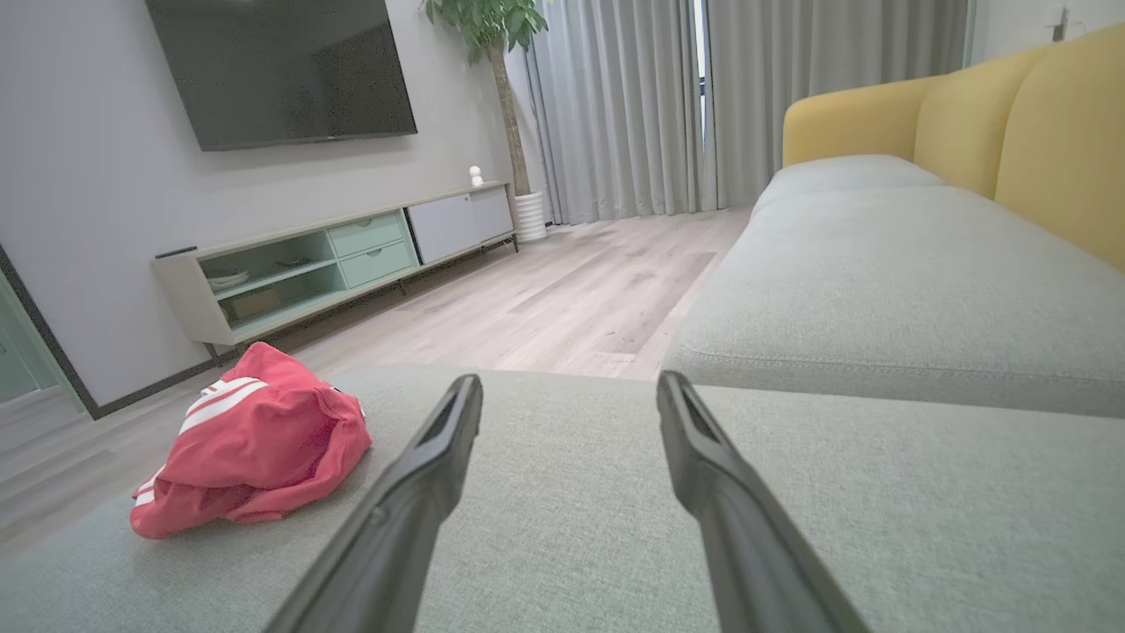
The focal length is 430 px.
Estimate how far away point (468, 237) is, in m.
2.631
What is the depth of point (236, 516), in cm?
29.3
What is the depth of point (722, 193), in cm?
325.1
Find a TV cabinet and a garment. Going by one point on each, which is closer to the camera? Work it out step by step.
TV cabinet: at (334, 255), depth ≈ 194.7 cm
Garment: at (255, 440), depth ≈ 29.0 cm
Comparison: 29.0 < 194.7
Closer to the camera: garment
